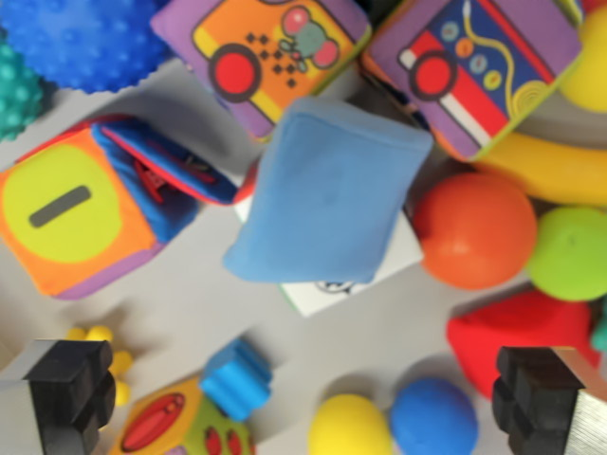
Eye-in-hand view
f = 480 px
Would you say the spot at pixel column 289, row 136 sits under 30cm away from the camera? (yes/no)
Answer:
yes
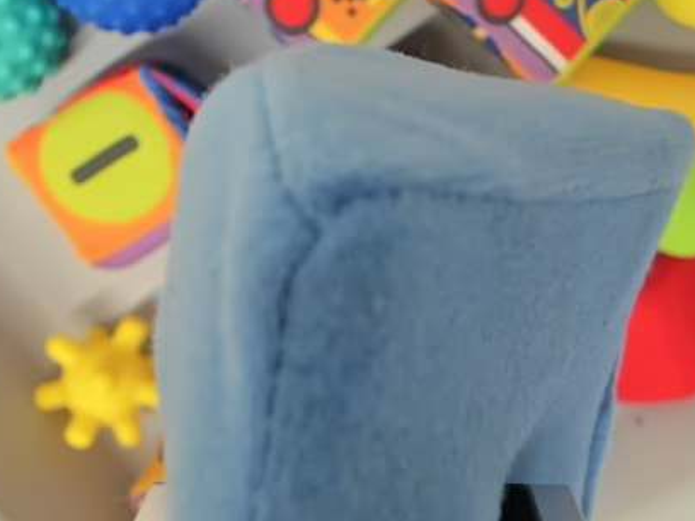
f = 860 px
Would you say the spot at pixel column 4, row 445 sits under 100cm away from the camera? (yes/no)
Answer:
yes
